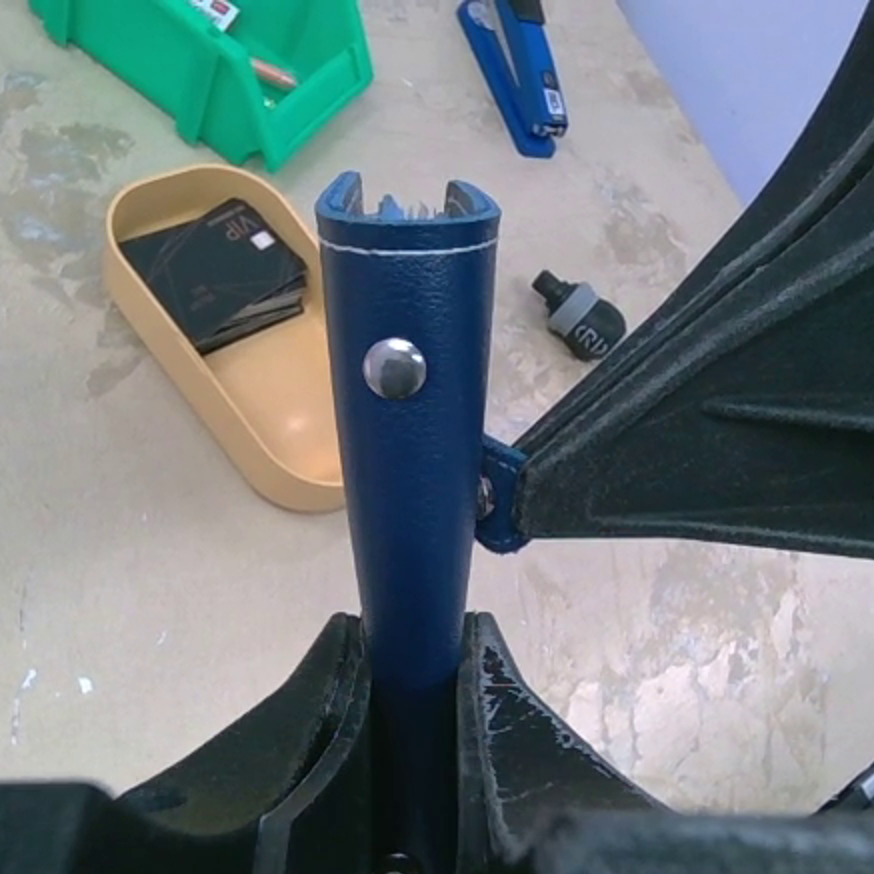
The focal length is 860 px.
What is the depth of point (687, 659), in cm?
51.9
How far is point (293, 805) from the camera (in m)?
0.068
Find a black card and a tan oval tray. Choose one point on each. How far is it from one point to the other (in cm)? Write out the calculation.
Black card: at (223, 275), depth: about 44.2 cm
Tan oval tray: at (259, 389), depth: about 45.1 cm
Offset across the image: about 6.0 cm
Depth offset = 45.1 - 44.2 = 0.9 cm
Straight-line distance = sqrt(offset across the image^2 + depth offset^2) = sqrt(6.0^2 + 0.9^2) = 6.1 cm
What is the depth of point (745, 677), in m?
0.535
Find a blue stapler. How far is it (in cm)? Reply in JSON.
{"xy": [529, 91], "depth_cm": 62.5}
